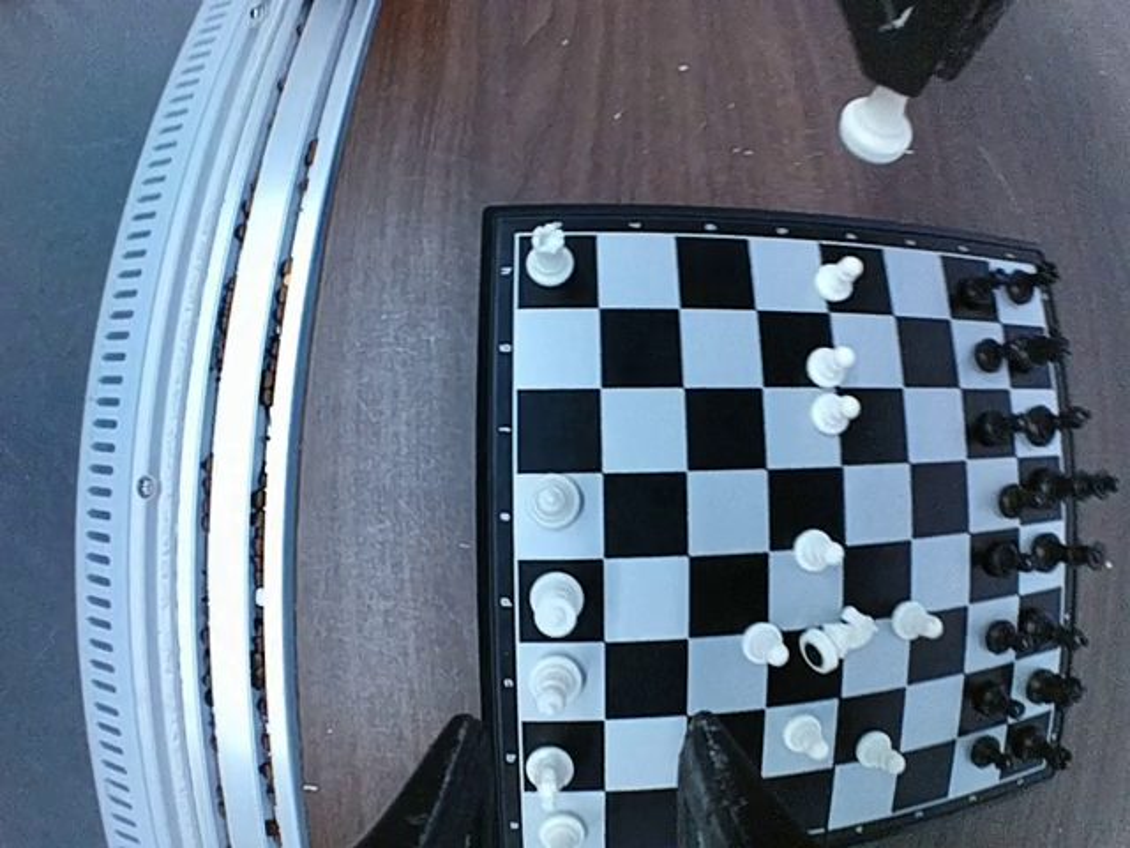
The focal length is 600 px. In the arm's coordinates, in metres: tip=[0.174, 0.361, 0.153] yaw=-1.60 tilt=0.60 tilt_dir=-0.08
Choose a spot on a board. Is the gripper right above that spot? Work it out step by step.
Board: at (645, 380)
Where the gripper would land: (573, 631)
Gap right in the picture ≈ 0.029 m
Gap up in the picture ≈ 0.092 m
Picture right, in the arm's axes = (cos(yaw), sin(yaw)) = (cos(-1.60), sin(-1.60)) = (-0.029, -1.000)
Picture up, in the arm's axes = (-sin(yaw), cos(yaw)) = (1.000, -0.029)
Move = gap right × picture right + gap up × picture up = 0.029 × (-0.029, -1.000) + 0.092 × (1.000, -0.029) = (0.091, -0.032) m
Goal = tip + move = (0.174, 0.361) + (0.091, -0.032) = (0.265, 0.329) m
Distance to move = √(0.091² + (-0.032)²) = 0.096 m
Lined up (within 0.02 m)? 0.096 ≥ 0.02, so no
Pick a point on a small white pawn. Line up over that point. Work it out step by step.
Small white pawn: at (876, 751)
Where the gripper would land: (573, 631)
Gap right in the picture ≈ 0.123 m
Gap up in the picture ≈ -0.062 m
Picture right, in the arm's axes = (cos(yaw), sin(yaw)) = (cos(-1.60), sin(-1.60)) = (-0.029, -1.000)
Picture up, in the arm's axes = (-sin(yaw), cos(yaw)) = (1.000, -0.029)
Move = gap right × picture right + gap up × picture up = 0.123 × (-0.029, -1.000) + (-0.062) × (1.000, -0.029) = (-0.066, -0.121) m
Goal = tip + move = (0.174, 0.361) + (-0.066, -0.121) = (0.108, 0.240) m
Distance to move = √((-0.066)² + (-0.121)²) = 0.138 m
Already lined up (within 0.02 m)? 0.138 ≥ 0.02, so no
